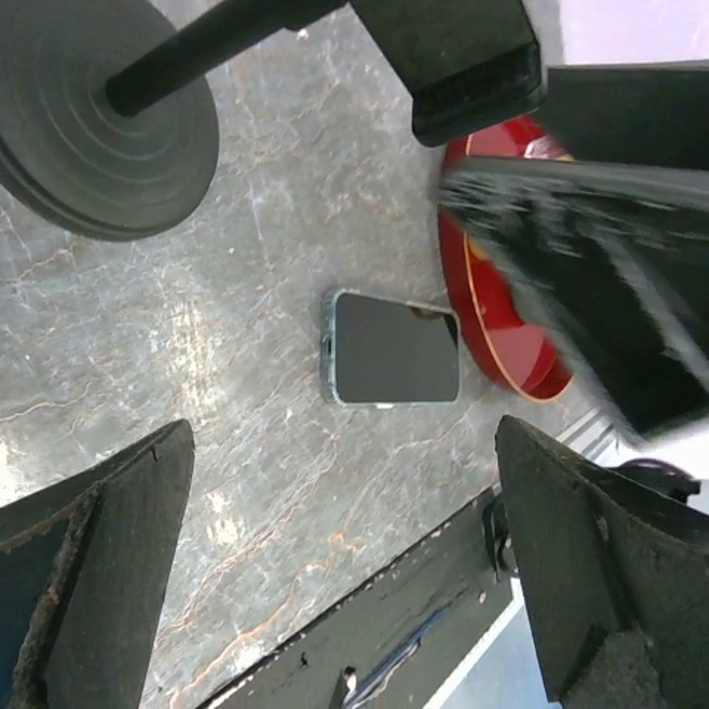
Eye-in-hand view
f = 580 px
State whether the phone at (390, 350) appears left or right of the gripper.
right
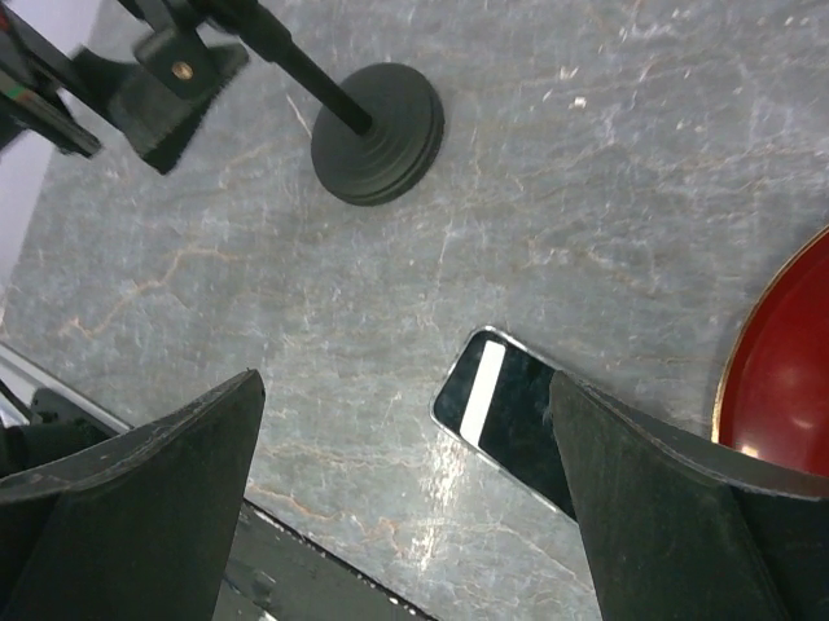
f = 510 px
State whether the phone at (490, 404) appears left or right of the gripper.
right
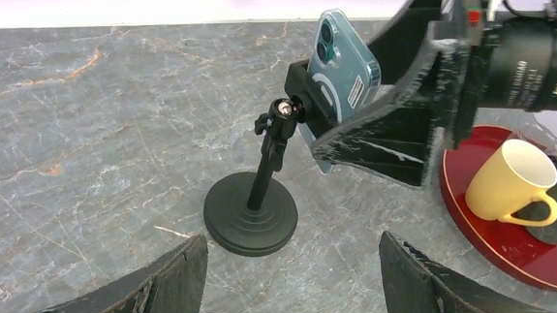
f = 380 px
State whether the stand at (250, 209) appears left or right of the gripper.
left
